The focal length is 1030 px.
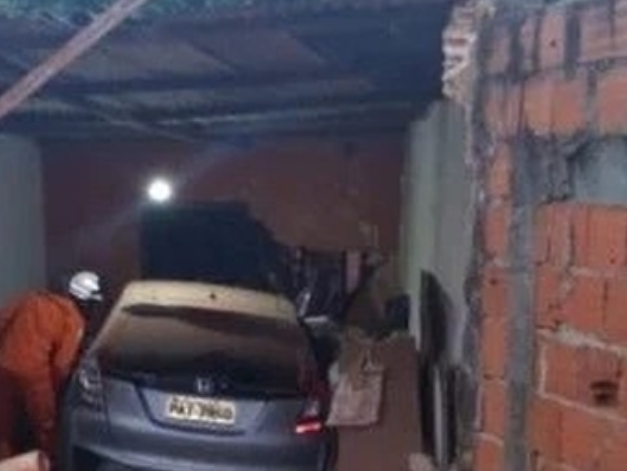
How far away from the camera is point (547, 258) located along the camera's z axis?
13.0 ft

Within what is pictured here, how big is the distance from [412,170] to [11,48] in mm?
4783

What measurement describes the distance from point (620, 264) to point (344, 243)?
302 inches

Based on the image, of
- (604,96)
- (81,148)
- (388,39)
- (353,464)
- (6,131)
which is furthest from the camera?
(81,148)

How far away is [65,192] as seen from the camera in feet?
38.3

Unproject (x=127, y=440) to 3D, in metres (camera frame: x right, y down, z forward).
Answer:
(-1.07, 1.18, 5.82)

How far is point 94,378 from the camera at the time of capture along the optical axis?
6.00 meters

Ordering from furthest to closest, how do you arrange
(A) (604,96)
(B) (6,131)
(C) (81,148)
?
(C) (81,148) → (B) (6,131) → (A) (604,96)

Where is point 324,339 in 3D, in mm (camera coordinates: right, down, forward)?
(70, 753, 7518)

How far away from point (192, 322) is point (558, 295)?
3.06 metres

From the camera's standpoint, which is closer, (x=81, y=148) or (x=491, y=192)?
(x=491, y=192)

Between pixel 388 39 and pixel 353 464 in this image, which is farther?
pixel 353 464

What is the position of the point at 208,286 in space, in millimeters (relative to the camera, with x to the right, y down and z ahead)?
(-741, 356, 7223)

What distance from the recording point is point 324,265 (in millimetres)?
11278

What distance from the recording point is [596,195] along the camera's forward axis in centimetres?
373

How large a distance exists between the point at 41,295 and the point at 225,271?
454 centimetres

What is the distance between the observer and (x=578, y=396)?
378 centimetres

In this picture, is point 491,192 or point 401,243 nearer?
point 491,192

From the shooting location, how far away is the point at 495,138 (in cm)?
423

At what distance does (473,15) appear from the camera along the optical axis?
14.4 ft

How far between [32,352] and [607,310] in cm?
457

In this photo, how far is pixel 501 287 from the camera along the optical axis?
416cm

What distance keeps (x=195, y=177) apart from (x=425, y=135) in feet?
13.6
